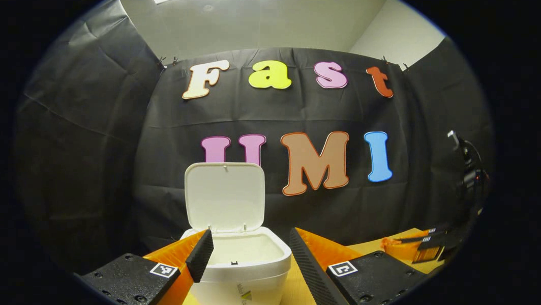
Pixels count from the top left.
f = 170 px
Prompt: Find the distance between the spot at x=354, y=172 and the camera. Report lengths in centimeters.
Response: The spot at x=354, y=172 sits about 70 centimeters away.

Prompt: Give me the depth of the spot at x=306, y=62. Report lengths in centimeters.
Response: 79 centimeters or so.

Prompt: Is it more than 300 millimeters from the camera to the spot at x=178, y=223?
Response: Yes.

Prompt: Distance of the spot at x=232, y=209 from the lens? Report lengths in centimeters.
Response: 35 centimeters.

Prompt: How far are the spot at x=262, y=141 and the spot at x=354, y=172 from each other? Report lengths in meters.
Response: About 0.47 meters apart.

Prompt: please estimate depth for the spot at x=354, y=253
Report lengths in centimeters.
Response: Roughly 8 centimeters.

